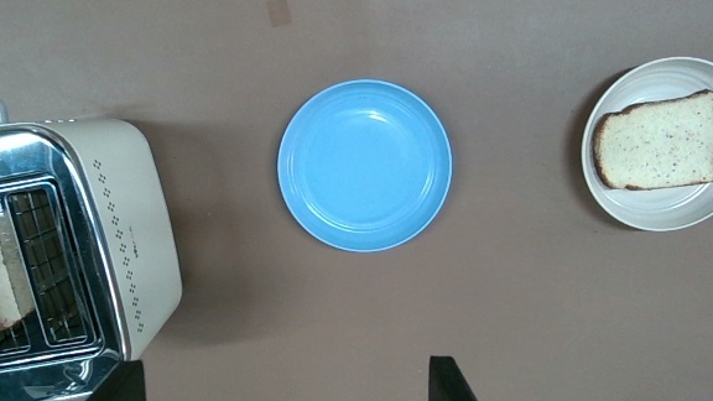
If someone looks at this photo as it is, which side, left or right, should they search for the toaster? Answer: left
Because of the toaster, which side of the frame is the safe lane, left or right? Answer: right
